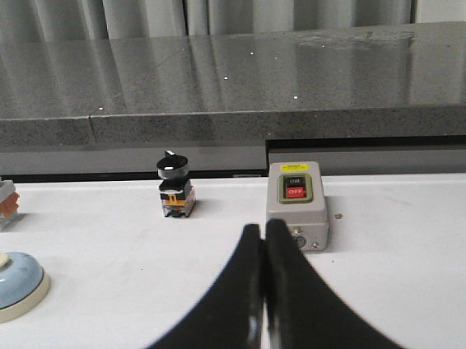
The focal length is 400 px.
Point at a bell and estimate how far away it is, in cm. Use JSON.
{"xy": [17, 284], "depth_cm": 34.3}
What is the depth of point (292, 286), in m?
0.079
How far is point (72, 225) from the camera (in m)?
0.465
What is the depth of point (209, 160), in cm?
54.5
